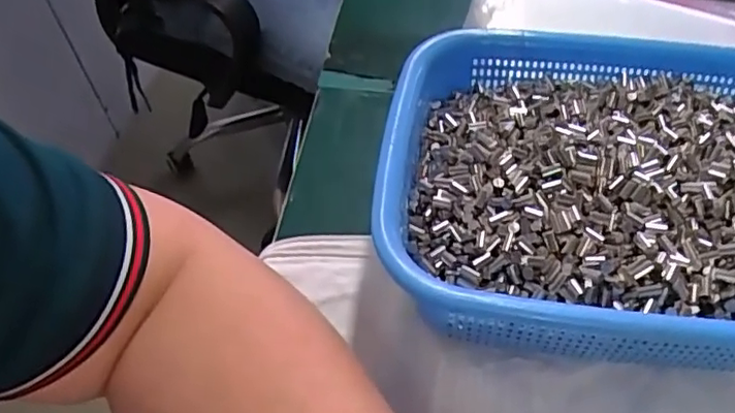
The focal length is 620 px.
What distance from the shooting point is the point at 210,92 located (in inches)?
44.01

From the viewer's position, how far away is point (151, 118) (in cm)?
129.4

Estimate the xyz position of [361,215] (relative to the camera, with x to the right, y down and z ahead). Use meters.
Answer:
(-0.003, 0.006, 0.443)

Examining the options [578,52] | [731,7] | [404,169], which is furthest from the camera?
[731,7]

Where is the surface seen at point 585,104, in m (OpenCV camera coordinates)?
(0.133, -0.062, 0.362)

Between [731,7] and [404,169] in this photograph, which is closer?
[404,169]

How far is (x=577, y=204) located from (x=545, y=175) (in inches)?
0.95

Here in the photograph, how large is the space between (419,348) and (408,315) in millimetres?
20

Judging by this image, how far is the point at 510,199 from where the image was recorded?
12.51 inches

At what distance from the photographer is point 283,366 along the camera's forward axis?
0.256 metres

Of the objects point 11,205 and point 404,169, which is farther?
point 404,169

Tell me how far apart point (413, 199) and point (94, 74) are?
1151 mm

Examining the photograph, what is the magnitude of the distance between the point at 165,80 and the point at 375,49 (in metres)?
0.812

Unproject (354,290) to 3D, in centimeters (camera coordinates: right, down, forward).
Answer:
(-0.6, 4.6, 34.6)

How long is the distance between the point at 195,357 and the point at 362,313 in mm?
102

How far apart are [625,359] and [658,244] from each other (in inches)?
2.38

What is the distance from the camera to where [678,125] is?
0.342 metres

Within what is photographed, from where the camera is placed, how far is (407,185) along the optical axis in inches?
13.49

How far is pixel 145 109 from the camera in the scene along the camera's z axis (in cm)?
128.8

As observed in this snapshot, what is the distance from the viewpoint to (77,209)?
0.832 feet

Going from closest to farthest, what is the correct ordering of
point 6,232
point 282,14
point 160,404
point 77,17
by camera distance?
point 6,232, point 160,404, point 282,14, point 77,17

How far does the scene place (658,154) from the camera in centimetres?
32.0
